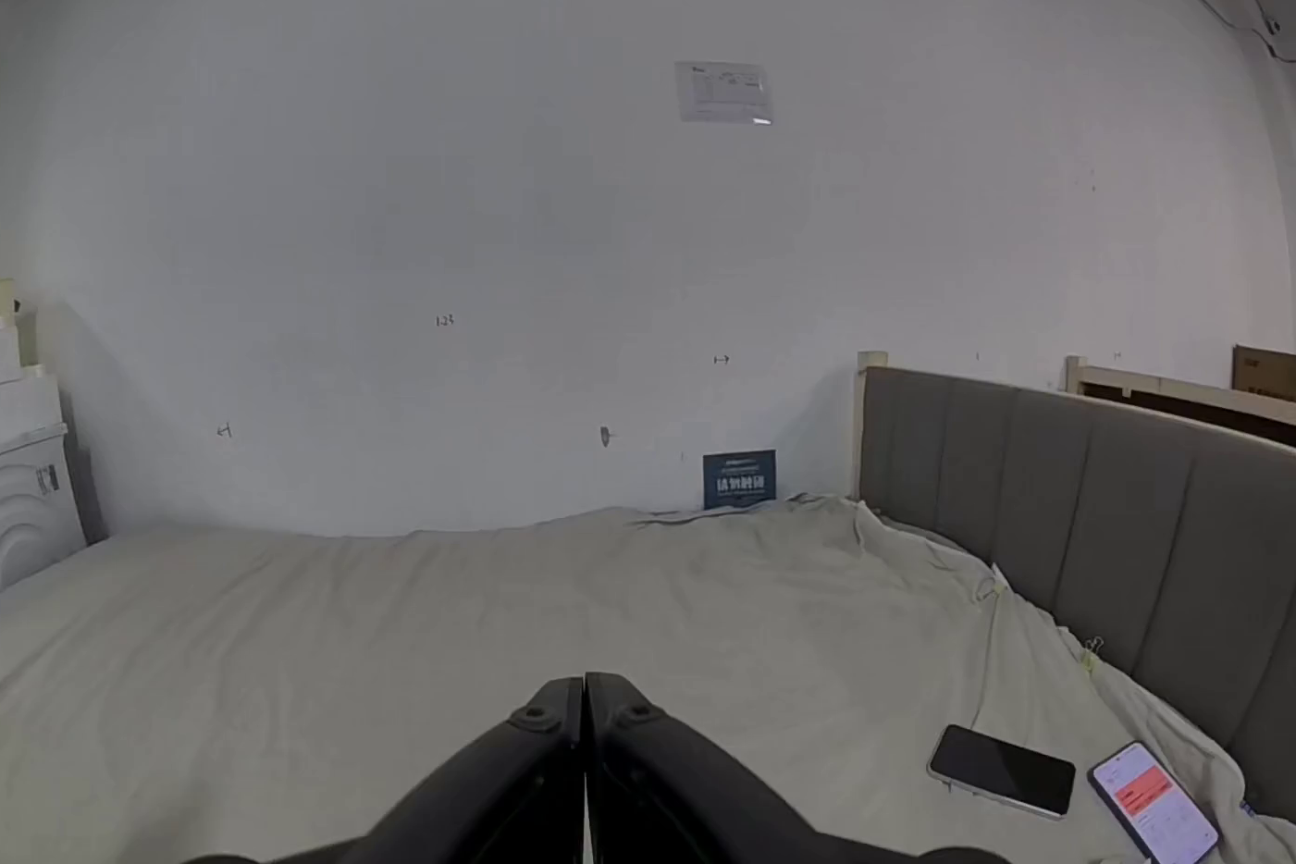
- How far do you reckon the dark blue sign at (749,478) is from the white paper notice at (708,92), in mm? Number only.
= 923
